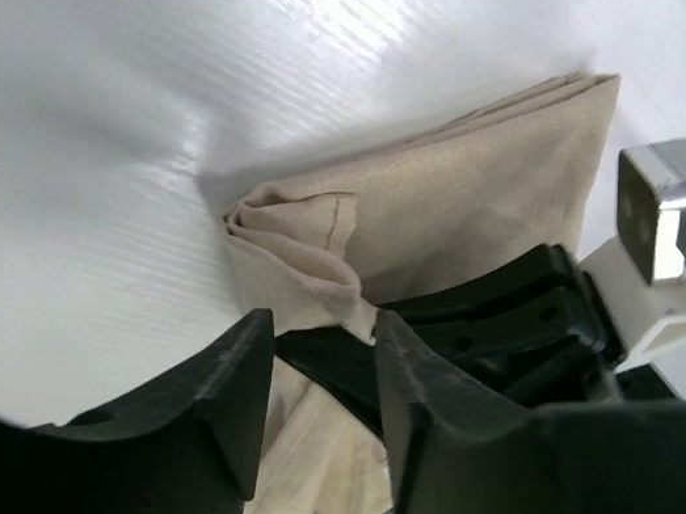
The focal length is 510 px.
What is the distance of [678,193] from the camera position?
0.533 feet

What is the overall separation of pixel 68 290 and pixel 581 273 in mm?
202

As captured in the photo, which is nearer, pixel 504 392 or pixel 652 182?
pixel 652 182

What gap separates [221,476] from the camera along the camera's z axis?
88mm

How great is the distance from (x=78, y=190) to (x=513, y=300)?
0.536 ft

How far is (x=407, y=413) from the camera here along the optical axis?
0.264 feet

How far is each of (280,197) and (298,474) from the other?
15.9 centimetres

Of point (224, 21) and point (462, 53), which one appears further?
point (462, 53)

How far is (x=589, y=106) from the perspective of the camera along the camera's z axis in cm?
23.4

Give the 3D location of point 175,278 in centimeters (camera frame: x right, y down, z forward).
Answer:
(-6.7, 0.9, 20.3)

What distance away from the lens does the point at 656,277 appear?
178 millimetres

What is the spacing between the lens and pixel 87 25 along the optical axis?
14.4 cm

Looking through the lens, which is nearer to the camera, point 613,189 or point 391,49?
point 391,49

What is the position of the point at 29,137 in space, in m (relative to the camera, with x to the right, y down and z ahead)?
(-0.094, -0.036, 0.153)

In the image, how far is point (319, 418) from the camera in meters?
0.263

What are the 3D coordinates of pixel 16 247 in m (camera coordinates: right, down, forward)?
(-0.109, -0.003, 0.169)

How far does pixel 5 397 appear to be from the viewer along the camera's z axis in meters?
0.200

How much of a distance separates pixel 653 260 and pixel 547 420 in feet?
0.552

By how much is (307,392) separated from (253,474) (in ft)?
0.447

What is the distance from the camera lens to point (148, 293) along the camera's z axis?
20.1 centimetres

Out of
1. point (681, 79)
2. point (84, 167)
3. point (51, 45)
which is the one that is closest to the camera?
point (51, 45)

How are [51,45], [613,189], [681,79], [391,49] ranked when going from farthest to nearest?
[613,189]
[681,79]
[391,49]
[51,45]

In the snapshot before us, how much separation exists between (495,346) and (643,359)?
5.5cm
